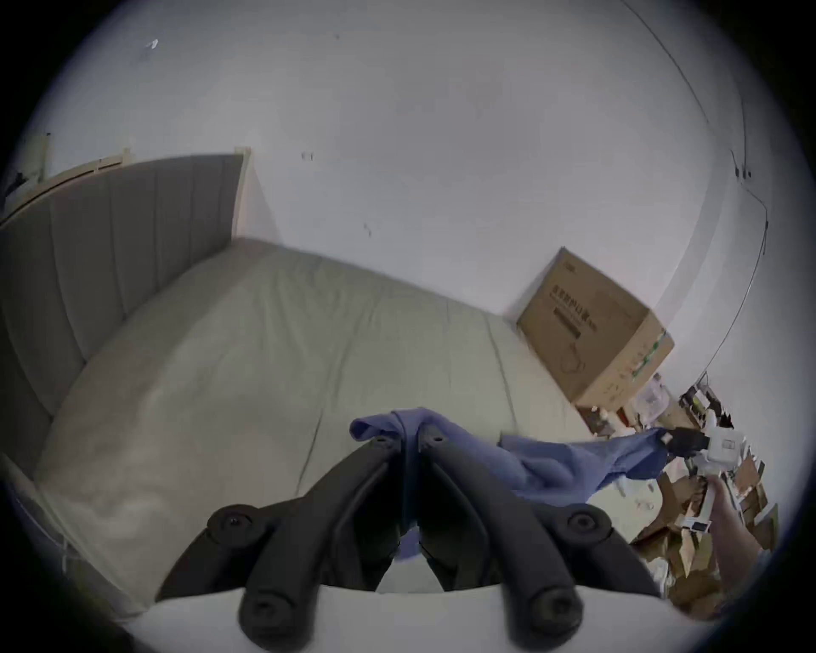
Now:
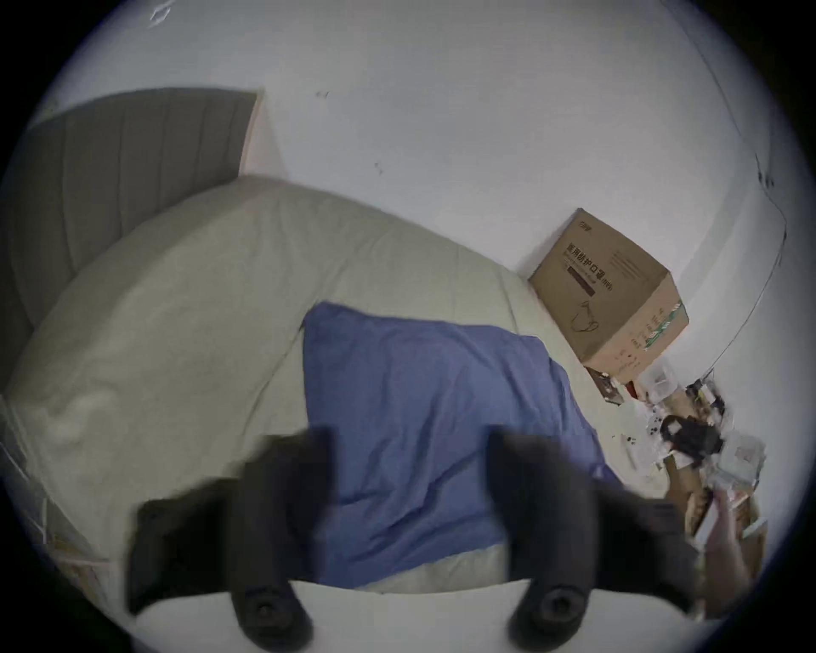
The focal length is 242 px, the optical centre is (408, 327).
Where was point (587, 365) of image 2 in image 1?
[577, 404]
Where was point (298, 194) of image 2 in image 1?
[293, 262]
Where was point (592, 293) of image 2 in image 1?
[578, 335]
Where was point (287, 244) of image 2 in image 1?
[291, 330]
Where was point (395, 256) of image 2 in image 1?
[392, 329]
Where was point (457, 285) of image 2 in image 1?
[450, 350]
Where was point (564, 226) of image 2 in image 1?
[549, 266]
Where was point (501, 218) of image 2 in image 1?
[488, 269]
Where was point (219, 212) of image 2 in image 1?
[219, 292]
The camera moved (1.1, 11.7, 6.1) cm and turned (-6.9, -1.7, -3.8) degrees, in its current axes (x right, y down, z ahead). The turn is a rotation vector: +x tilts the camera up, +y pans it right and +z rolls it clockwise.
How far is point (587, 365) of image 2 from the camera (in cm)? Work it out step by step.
Same point in image 1: (577, 404)
Lens distortion: too large to triangulate
Depth by eye ~ 77.3 cm
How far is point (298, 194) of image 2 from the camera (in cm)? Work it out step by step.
Same point in image 1: (293, 262)
Lens distortion: too large to triangulate
Depth by eye ~ 75.6 cm
